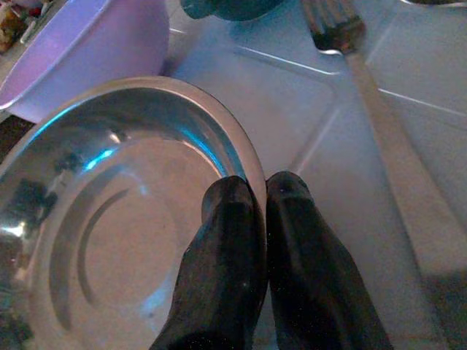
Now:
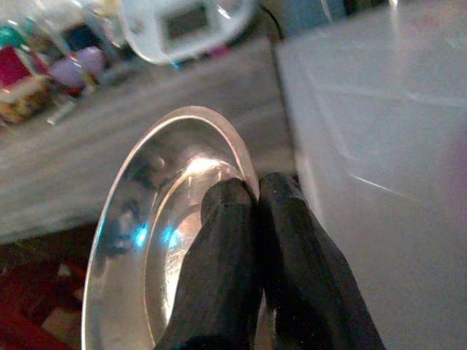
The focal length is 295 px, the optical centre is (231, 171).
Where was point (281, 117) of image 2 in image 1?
out of view
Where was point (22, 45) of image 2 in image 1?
out of view
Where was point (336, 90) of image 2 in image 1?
out of view
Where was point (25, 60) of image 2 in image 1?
out of view
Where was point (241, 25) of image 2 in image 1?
out of view
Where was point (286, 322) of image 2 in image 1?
on the gripper
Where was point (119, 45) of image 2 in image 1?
out of view
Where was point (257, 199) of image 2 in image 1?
on the gripper
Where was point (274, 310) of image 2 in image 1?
on the gripper
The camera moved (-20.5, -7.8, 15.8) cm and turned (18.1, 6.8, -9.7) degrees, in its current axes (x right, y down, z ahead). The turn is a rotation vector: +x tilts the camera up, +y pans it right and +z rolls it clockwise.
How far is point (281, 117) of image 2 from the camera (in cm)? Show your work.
In image 1: out of view, so can't triangulate
Depth ≈ 27.5 cm
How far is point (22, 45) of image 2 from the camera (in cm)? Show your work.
In image 1: out of view, so can't triangulate
Depth ≈ 76.5 cm
